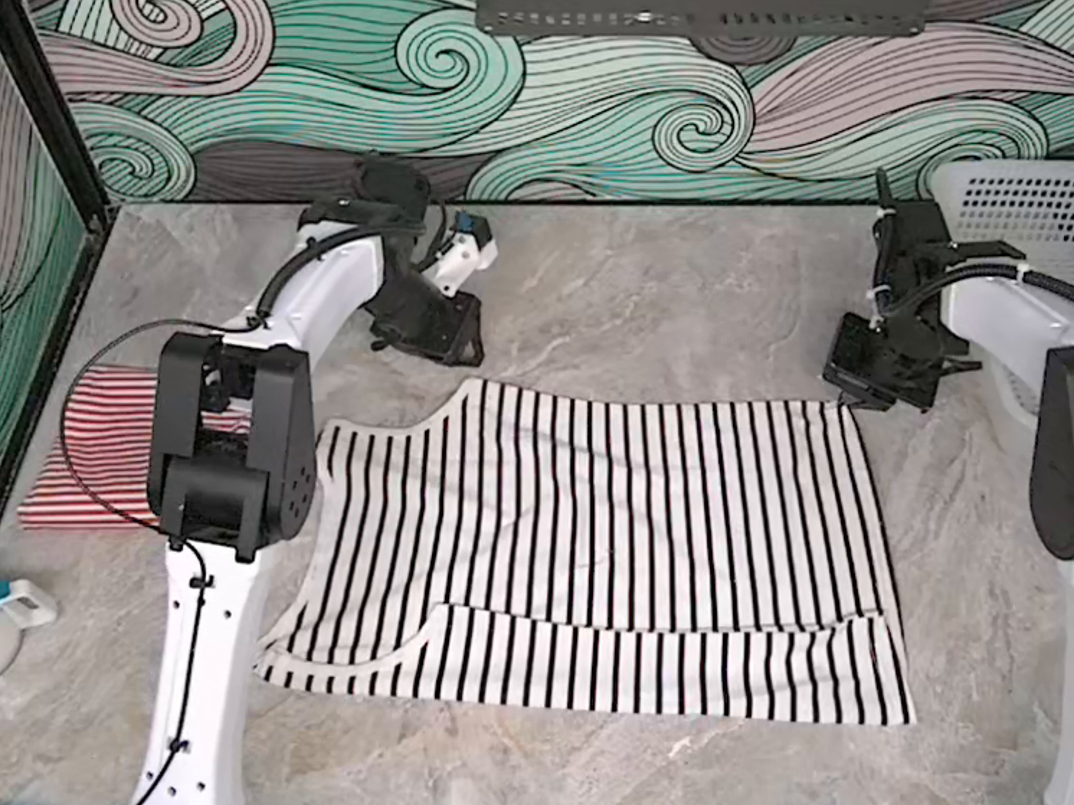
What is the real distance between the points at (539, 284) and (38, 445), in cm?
53.5
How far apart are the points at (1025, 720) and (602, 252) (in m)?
0.616
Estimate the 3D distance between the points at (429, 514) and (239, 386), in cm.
33.9
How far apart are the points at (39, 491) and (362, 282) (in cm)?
41.1
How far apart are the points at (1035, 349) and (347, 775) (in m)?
0.608
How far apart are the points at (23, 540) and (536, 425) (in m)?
0.487
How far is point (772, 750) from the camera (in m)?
0.844
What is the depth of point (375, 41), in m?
1.112
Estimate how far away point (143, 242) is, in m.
1.201
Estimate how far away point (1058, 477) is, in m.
0.619
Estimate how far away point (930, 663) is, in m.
0.890
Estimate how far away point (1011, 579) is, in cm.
93.8
